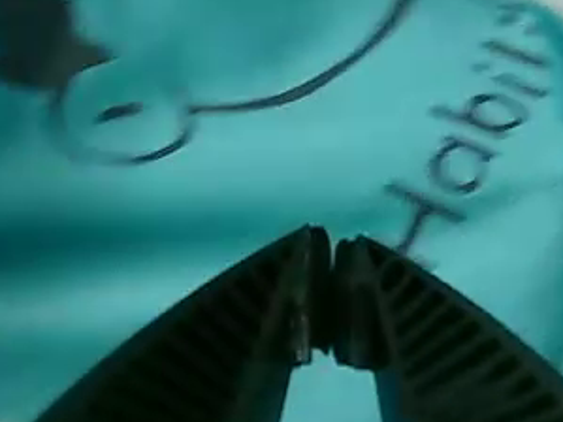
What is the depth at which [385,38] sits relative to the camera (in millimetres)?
177

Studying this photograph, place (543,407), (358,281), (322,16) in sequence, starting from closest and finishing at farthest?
(543,407)
(358,281)
(322,16)

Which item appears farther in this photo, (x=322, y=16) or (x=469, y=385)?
(x=322, y=16)

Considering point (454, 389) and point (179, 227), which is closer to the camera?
point (454, 389)

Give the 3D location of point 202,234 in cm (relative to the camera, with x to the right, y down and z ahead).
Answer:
(-1.7, 0.5, 19.0)

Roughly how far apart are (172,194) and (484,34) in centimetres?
7.6

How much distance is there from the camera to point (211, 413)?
3.88 inches

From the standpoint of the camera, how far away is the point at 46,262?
192mm

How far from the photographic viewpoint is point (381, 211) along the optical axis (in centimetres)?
18.8

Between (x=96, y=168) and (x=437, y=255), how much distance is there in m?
0.08

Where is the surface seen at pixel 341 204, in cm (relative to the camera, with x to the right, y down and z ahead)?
(1.3, -0.1, 18.7)

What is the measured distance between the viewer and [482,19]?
7.00 inches

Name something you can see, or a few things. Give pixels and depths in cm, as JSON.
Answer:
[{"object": "teal shirt", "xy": [51, 168], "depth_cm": 18.6}]

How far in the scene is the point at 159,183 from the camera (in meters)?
0.19

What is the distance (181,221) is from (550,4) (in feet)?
0.31

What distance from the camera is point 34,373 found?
20.2 cm

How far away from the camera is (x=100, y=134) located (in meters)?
0.18

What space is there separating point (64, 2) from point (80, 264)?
0.183 feet
